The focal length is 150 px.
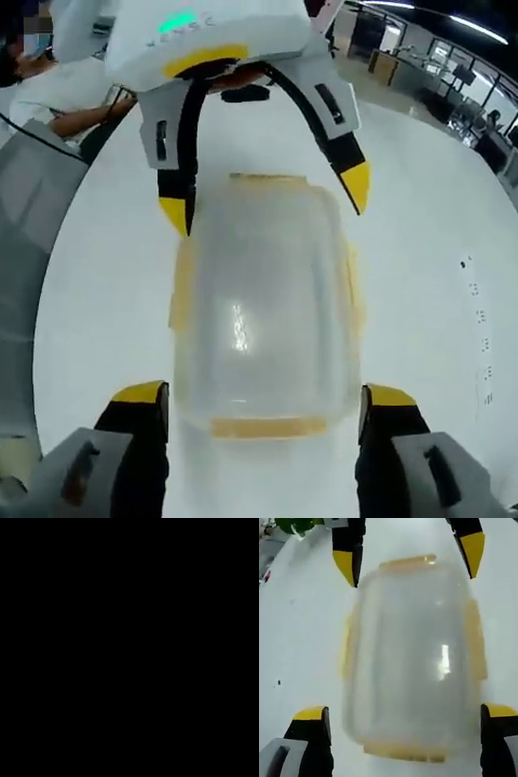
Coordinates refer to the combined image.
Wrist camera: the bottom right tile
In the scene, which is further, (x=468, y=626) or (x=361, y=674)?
(x=361, y=674)

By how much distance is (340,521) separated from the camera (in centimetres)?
8.8

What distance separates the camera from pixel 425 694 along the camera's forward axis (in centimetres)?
16.3

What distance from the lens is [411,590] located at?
0.678ft

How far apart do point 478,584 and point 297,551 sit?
2.289 ft

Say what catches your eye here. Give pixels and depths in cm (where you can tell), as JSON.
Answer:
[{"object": "clear plastic food container", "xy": [412, 659]}, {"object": "white table", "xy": [288, 637], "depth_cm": 28.7}]

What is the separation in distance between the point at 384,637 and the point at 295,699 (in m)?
0.207

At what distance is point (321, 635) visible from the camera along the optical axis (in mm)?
245

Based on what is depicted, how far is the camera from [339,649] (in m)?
0.223

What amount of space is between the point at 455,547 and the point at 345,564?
0.199 metres

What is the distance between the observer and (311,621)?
268 millimetres

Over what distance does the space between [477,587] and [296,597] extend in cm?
39.9

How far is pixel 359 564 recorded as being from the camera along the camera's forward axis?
0.439 ft

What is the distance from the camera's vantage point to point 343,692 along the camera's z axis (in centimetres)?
20.1

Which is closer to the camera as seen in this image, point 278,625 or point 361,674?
point 361,674

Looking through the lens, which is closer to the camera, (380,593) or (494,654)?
(494,654)

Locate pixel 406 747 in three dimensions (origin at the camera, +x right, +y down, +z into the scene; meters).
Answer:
(0.017, 0.121, 0.153)

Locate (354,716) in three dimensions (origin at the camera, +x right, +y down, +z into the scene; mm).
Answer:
(-48, 92, 186)
